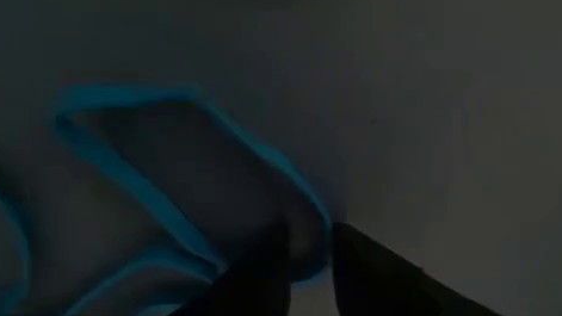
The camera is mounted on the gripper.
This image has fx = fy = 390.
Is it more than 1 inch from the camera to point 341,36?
yep
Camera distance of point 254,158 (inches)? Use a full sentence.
Point 254,158 has a depth from the camera of 3.6 inches.
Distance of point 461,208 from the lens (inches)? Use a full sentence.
Point 461,208 lies at roughly 4.2 inches from the camera.
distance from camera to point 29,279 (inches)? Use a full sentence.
The camera is separated from point 29,279 by 3.7 inches.
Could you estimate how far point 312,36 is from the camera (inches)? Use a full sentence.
Relative to the camera, point 312,36 sits at a depth of 3.2 inches.
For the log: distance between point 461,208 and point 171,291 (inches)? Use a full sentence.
Measured in 3D, the distance from point 461,208 to point 171,291 is 3.2 inches.
